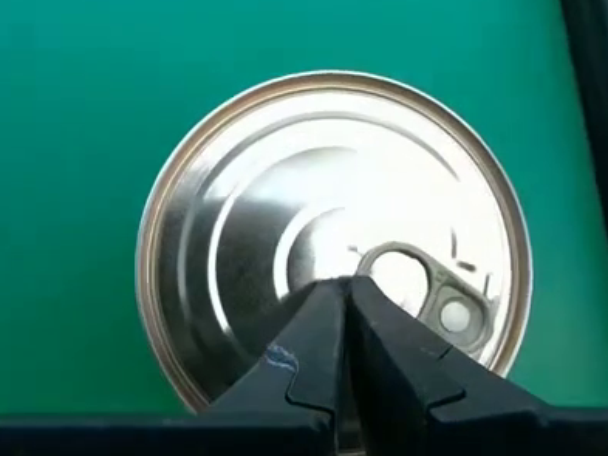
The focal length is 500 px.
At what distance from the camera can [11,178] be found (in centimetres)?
13.8

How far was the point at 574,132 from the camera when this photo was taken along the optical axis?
0.163 m

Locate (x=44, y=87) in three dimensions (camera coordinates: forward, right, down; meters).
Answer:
(0.141, -0.073, -0.040)

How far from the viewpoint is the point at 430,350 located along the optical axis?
0.075 m

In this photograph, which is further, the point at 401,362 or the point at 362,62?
the point at 362,62

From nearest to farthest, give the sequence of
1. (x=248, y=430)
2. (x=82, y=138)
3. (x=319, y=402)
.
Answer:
(x=248, y=430)
(x=319, y=402)
(x=82, y=138)

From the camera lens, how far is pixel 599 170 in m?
0.161

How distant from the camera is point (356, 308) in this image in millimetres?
92

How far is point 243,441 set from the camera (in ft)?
0.114

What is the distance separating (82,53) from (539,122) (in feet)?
0.456

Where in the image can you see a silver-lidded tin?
[276,228]

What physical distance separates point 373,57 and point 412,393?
0.112 meters

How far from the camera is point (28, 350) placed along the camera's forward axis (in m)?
0.135

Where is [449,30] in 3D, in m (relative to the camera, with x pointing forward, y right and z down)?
(0.155, 0.045, -0.061)

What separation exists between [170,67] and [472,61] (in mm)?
91

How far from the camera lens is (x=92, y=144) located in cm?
14.1

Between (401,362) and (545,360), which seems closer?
(401,362)
